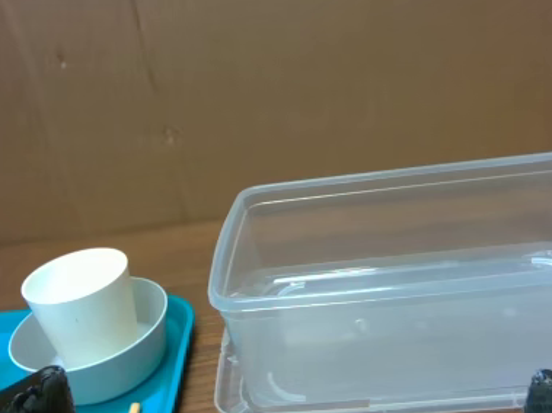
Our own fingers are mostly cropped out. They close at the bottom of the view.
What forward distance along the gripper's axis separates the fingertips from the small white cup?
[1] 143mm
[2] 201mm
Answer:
2
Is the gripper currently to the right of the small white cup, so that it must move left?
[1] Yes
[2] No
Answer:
1
